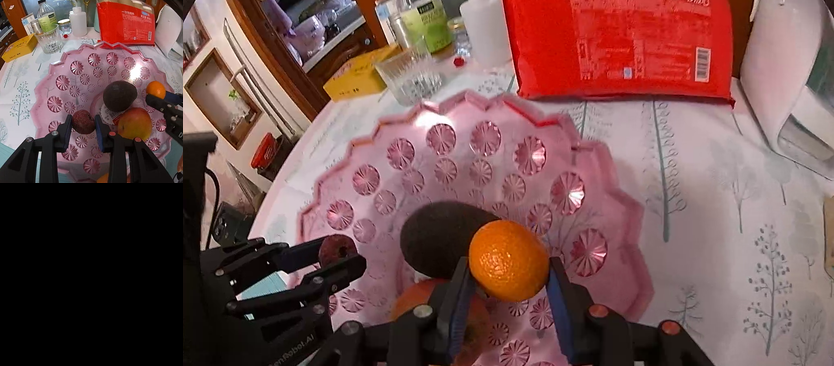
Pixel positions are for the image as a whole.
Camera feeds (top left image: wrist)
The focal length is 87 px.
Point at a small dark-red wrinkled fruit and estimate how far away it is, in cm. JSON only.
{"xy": [83, 121], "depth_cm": 9.9}
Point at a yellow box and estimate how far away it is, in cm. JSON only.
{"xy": [19, 48], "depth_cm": 24.4}
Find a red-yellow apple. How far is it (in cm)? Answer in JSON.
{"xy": [134, 124], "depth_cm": 10.1}
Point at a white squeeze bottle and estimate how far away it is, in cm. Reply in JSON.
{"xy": [78, 23], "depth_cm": 23.8}
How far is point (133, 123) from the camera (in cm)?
10.3
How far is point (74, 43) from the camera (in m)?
0.27
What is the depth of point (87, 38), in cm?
28.0
